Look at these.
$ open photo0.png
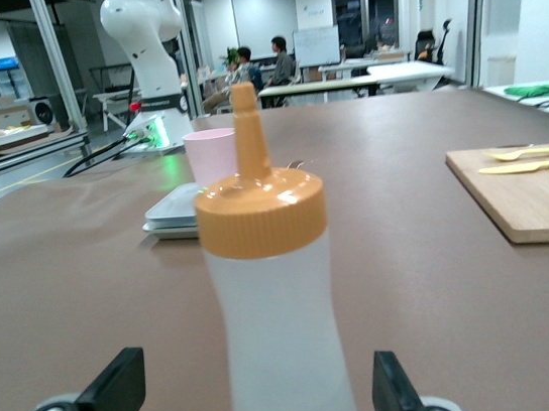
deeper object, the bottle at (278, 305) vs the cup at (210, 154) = cup
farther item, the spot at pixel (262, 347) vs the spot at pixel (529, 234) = spot at pixel (529, 234)
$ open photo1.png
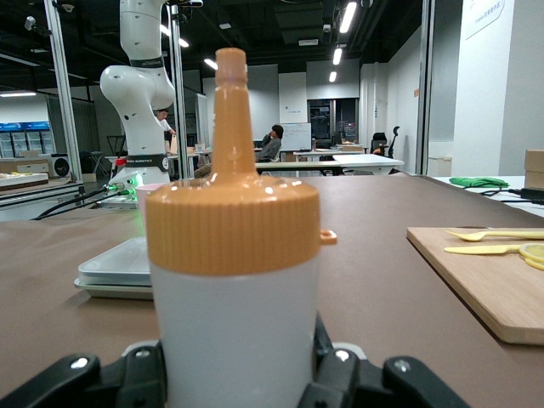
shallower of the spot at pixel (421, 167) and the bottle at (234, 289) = bottle at (234, 289)
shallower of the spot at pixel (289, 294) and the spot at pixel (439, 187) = spot at pixel (289, 294)
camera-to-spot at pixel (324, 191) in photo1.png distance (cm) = 111.8
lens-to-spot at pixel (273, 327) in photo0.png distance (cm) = 14.8
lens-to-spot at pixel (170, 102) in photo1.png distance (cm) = 104.3
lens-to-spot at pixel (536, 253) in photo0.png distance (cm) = 36.8
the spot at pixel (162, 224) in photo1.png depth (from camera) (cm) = 9.0
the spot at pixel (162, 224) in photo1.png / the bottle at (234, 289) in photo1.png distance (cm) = 2.6
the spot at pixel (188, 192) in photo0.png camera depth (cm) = 58.1
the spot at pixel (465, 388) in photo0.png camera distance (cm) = 23.6
